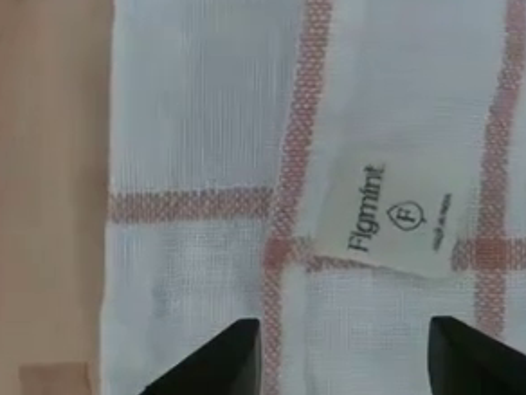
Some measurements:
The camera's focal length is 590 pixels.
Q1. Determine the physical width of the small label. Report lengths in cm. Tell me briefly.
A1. Maybe 3.1 centimeters.

